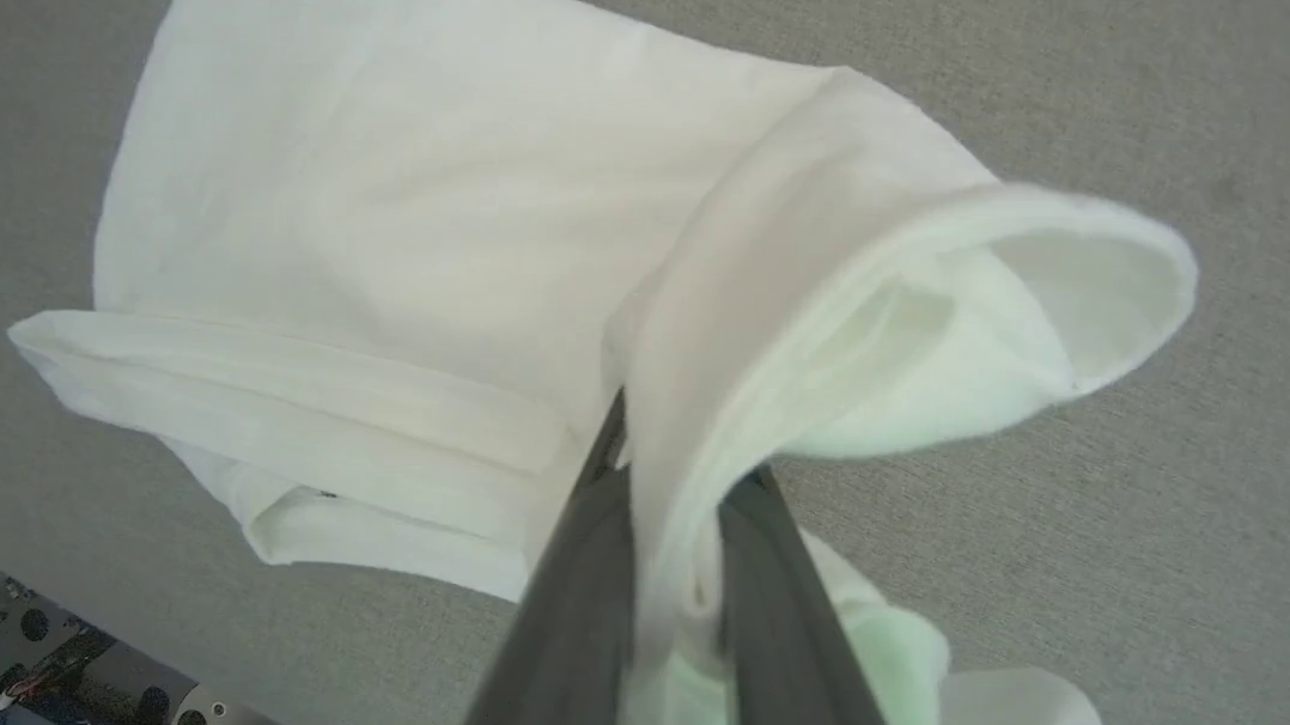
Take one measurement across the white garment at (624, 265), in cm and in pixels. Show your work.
Physical span ≈ 20.2 cm
Edges: (471, 586), (726, 52)
Span in pixels = sqrt((726 - 471)^2 + (586 - 52)^2) = 592 px
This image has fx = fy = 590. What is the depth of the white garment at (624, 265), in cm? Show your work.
Distance from the camera = focal length * physical span / span in pixels = 590 * 20.2 / 592 = 20.1 cm
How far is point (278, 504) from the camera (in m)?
0.198
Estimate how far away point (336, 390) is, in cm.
19.3
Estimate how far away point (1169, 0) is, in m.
0.211
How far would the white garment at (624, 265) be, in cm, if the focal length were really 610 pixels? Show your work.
Distance from the camera = focal length * physical span / span in pixels = 610 * 20.2 / 592 = 20.8 cm
